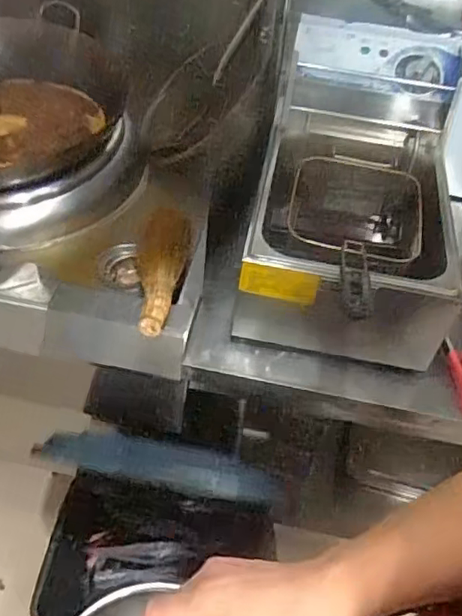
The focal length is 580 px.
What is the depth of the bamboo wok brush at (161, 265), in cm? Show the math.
Opposite edges: (180, 210), (140, 332)
Actual size across the view ≈ 20.2 cm
Size in the image = √((180 − 140)² + (332 − 210)²) = 128 px
Depth = focal length × actual size / size in the image = 580 × 20.2 / 128 = 91.5 cm
